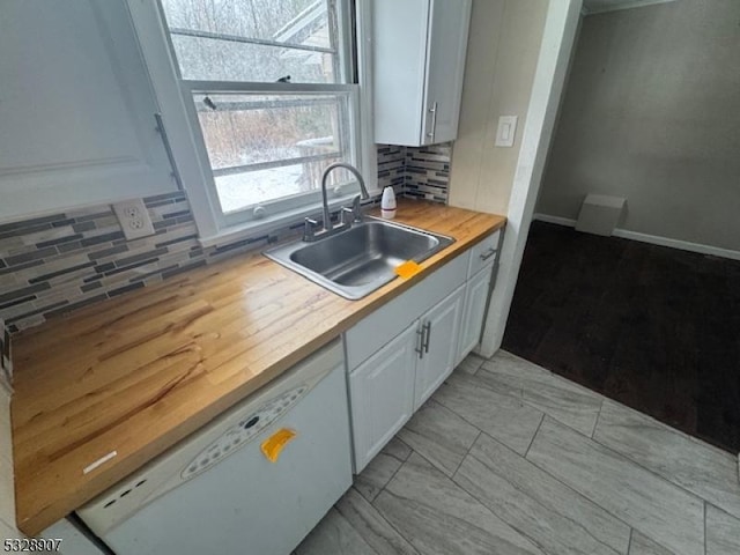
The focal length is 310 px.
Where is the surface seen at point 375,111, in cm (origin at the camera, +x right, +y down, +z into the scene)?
(3, -81, 151)

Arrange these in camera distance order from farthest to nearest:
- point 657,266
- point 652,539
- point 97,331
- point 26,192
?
point 657,266, point 652,539, point 97,331, point 26,192

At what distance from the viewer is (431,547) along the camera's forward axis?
1127 millimetres

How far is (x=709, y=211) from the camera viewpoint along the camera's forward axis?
3.03 metres

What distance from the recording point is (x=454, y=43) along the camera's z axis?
52.7 inches

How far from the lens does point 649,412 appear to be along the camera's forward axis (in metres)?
1.56

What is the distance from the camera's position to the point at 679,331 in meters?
2.08

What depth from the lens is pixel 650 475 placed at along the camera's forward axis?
1.31 metres

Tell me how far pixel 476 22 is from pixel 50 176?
1611 mm

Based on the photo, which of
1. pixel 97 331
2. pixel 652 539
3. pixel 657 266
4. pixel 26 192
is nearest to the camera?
pixel 26 192

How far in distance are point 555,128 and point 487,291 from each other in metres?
3.19

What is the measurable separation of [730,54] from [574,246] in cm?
194

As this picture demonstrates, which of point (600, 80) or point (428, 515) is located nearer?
point (428, 515)

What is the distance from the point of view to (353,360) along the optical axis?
38.5 inches

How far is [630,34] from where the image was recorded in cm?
305

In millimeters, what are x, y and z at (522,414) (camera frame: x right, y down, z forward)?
(774, 698, 1581)

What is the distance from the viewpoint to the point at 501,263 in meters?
1.65

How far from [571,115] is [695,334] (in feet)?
8.97

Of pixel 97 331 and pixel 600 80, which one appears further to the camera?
pixel 600 80

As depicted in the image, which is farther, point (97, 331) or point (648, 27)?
point (648, 27)

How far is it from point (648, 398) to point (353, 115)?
2.10 m

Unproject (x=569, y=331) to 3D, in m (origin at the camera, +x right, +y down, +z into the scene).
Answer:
(1.36, 0.37, 2.12)

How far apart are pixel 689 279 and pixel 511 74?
2721mm
